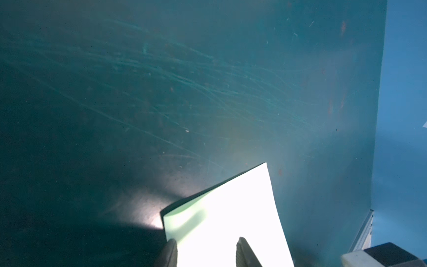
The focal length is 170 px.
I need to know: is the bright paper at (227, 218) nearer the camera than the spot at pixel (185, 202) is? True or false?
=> false
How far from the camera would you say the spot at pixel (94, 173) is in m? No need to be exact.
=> The range from the camera to the spot at pixel (94, 173) is 0.07 m.
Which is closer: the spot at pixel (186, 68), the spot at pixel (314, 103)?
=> Measured from the camera, the closer of the spot at pixel (186, 68) and the spot at pixel (314, 103) is the spot at pixel (186, 68).
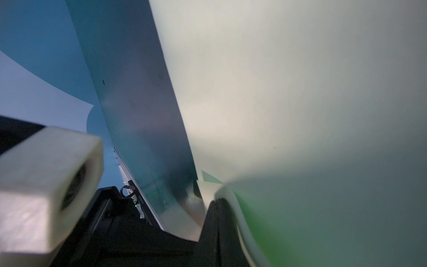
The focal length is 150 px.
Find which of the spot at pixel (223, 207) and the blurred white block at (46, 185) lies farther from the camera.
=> Of the spot at pixel (223, 207) and the blurred white block at (46, 185), the one farther from the camera is the spot at pixel (223, 207).
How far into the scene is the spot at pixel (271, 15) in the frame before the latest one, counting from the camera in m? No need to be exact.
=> The spot at pixel (271, 15) in the frame before the latest one is at a depth of 0.14 m.
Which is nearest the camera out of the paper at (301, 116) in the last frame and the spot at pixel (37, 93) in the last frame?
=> Of the paper at (301, 116) in the last frame and the spot at pixel (37, 93) in the last frame, the lower depth value goes to the paper at (301, 116) in the last frame.
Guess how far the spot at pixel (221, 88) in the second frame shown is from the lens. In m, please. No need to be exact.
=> Along the camera's viewing axis, the spot at pixel (221, 88) in the second frame shown is 0.06 m out.
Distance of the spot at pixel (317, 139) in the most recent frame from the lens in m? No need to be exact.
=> The spot at pixel (317, 139) in the most recent frame appears at a camera distance of 0.04 m.
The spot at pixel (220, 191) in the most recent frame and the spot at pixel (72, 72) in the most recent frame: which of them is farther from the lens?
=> Between the spot at pixel (220, 191) in the most recent frame and the spot at pixel (72, 72) in the most recent frame, the one lying at greater depth is the spot at pixel (72, 72) in the most recent frame.
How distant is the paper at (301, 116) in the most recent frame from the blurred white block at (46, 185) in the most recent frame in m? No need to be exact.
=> Taking depth into account, the blurred white block at (46, 185) in the most recent frame and the paper at (301, 116) in the most recent frame are 0.08 m apart.
